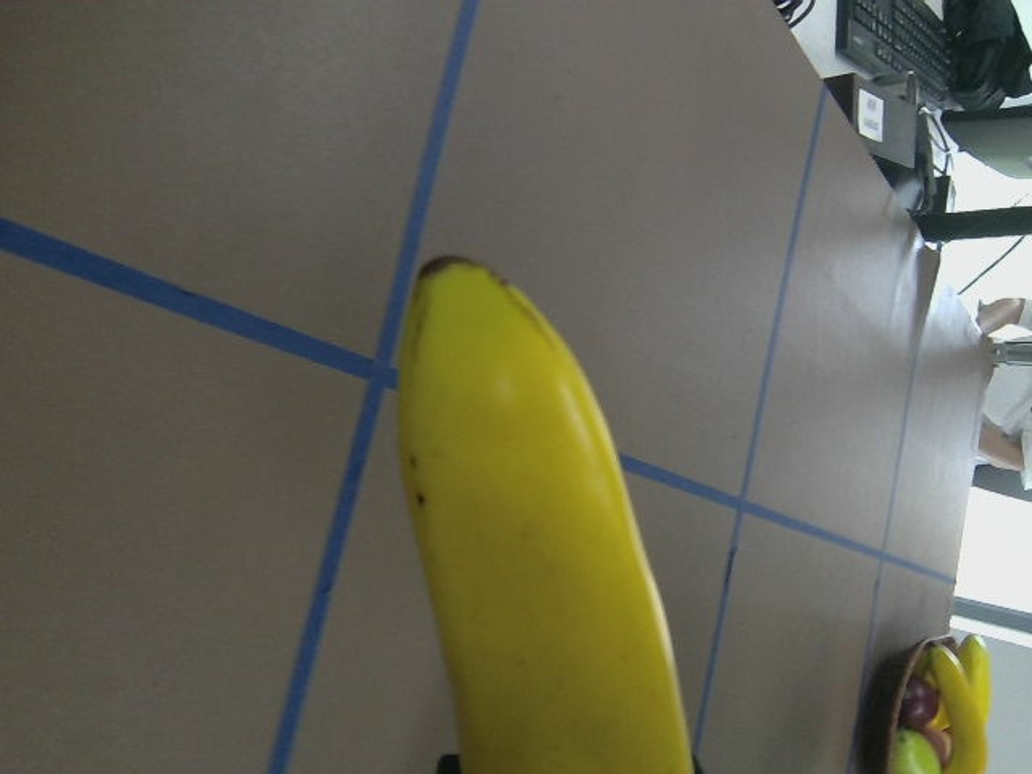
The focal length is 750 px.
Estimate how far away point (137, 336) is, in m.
0.277
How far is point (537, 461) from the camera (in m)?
0.115
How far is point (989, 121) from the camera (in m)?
0.855
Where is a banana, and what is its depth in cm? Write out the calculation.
Location: (536, 565)
Endpoints: (420, 545), (630, 502)
Span in pixels = √((630 − 420)² + (545 − 502)²) = 214 px
Actual span ≈ 3.5 cm
Depth = focal length × actual span / span in pixels = 750 × 3.5 / 214 = 12.3 cm
